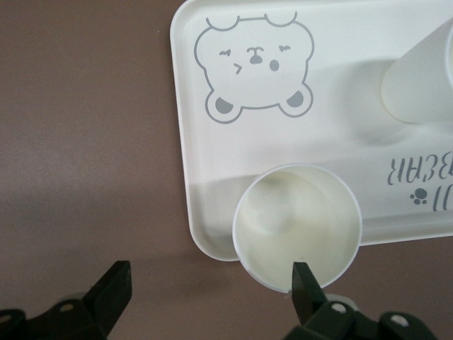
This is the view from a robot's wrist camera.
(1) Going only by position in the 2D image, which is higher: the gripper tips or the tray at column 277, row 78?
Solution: the tray at column 277, row 78
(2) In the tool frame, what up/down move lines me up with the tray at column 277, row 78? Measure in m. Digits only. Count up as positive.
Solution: +0.137
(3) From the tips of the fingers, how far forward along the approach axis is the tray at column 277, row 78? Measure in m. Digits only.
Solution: 0.085
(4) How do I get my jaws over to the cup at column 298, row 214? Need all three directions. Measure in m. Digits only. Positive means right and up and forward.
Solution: [+0.071, +0.019, +0.078]
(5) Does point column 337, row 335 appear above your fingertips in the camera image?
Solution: no
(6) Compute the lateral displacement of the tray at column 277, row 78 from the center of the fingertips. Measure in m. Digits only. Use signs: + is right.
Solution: +0.053
